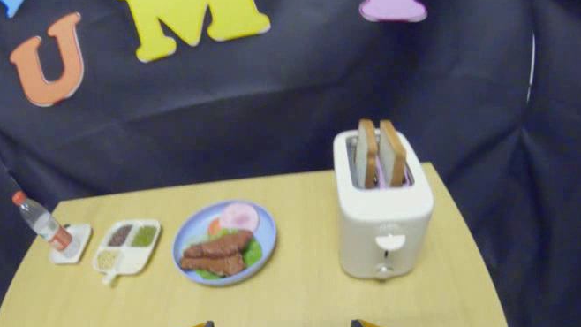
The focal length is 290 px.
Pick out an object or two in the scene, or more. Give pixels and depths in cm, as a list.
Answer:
- table (290,306): 38.1 cm

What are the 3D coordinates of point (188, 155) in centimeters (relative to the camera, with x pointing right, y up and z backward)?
(-27.8, 3.0, -74.7)

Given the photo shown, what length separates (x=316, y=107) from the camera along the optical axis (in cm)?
68.1

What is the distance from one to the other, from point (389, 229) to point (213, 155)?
553mm

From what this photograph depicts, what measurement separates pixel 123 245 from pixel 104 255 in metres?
0.06

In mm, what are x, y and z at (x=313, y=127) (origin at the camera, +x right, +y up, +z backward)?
(58, 104, -711)

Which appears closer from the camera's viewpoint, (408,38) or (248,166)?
(408,38)

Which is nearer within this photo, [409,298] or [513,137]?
[409,298]

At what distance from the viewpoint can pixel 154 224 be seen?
22.33 inches

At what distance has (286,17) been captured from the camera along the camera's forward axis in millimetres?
559

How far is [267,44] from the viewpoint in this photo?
59.5cm

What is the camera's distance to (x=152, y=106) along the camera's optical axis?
26.20 inches

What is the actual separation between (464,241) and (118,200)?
2.859 feet

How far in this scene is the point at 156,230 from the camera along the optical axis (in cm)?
55.1

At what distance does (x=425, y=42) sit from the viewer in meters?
0.57

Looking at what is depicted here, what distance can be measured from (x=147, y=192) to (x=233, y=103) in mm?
368

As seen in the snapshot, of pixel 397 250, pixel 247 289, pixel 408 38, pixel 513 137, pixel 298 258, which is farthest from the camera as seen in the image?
pixel 513 137

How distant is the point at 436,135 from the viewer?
717mm
